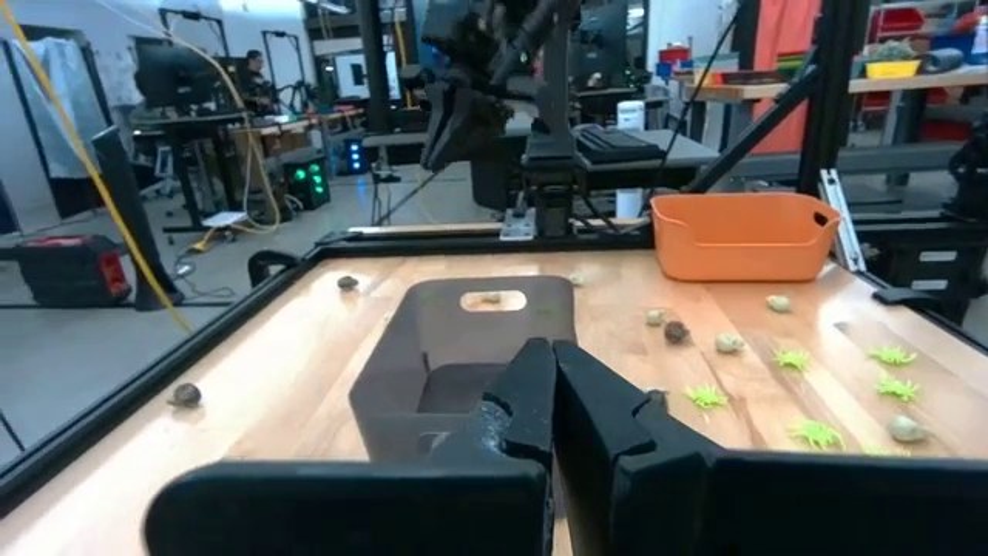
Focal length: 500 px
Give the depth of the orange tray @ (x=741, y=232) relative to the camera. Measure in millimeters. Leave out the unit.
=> 695
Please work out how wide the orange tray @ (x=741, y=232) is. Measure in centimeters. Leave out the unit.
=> 20.5
